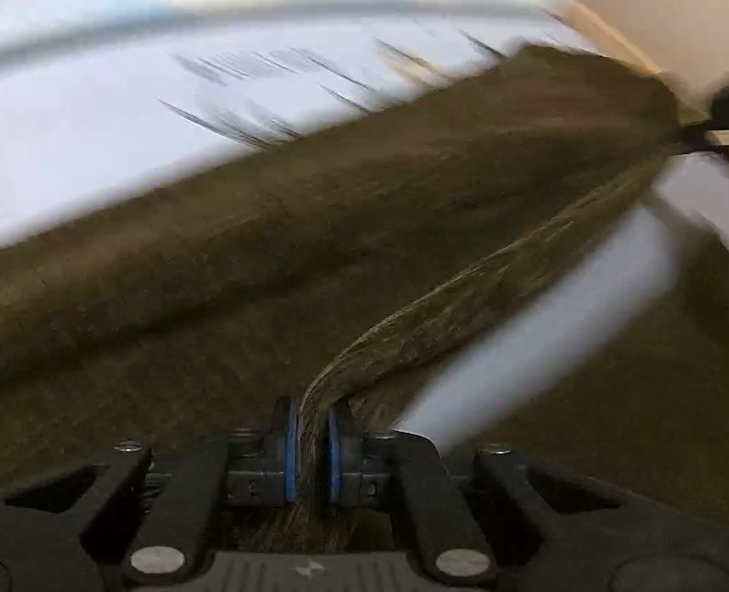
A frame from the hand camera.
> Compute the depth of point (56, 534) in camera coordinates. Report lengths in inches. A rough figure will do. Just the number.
2
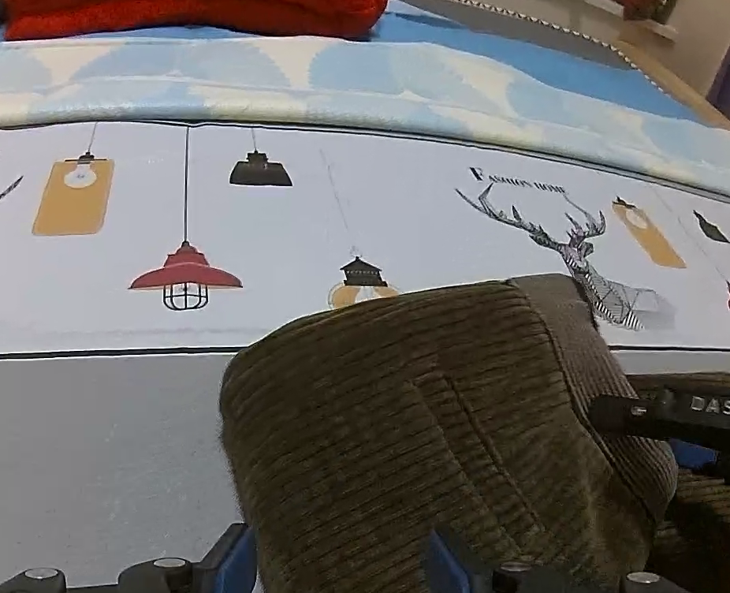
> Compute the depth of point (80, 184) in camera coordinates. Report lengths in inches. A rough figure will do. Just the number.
19
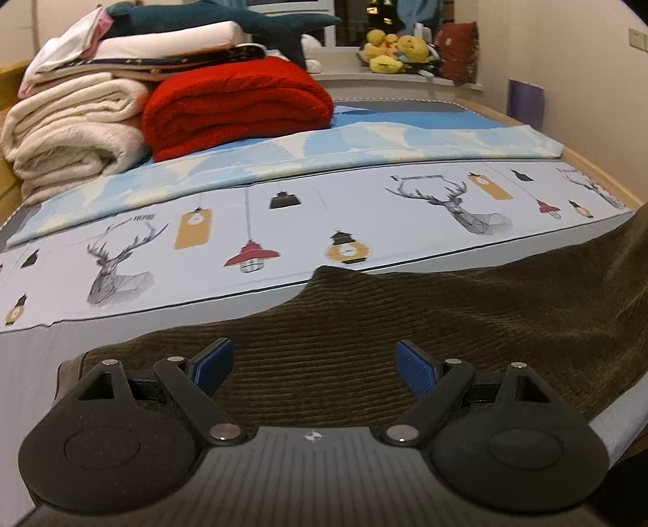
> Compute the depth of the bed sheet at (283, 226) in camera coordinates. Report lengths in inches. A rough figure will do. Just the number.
19
